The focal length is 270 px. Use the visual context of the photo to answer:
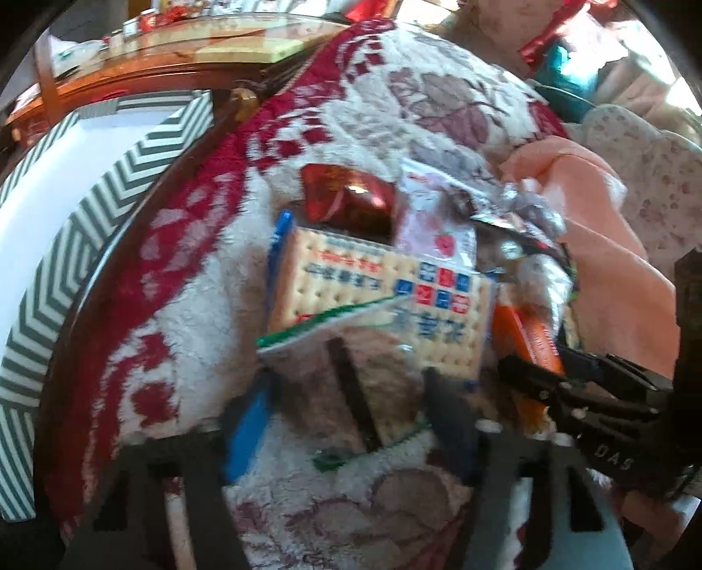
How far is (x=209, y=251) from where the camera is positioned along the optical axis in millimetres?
135

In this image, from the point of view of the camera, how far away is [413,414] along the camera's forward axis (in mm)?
101

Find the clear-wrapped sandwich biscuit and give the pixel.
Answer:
(351,386)

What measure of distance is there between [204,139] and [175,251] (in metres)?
0.115

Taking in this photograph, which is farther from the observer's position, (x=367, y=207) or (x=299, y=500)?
(x=367, y=207)

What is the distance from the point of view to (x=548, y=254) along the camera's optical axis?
0.160 meters

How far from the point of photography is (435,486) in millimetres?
116

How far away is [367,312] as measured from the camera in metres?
0.111

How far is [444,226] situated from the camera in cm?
14.4

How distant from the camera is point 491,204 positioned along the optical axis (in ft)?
0.478

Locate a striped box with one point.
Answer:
(66, 228)

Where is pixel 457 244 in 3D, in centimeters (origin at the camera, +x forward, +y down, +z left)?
(14.5, -3.4, -6.4)

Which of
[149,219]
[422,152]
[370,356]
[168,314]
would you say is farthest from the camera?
[422,152]

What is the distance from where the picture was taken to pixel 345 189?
0.140 metres

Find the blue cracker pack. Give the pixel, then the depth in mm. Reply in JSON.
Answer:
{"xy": [382, 294], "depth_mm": 120}

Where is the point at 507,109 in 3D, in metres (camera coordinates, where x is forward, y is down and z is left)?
(0.298, -0.316, -0.262)

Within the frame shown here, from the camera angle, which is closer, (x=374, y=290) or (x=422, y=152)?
(x=374, y=290)

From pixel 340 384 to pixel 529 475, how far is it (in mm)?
75

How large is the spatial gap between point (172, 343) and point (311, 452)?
0.287 ft

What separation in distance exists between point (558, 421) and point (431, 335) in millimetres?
80
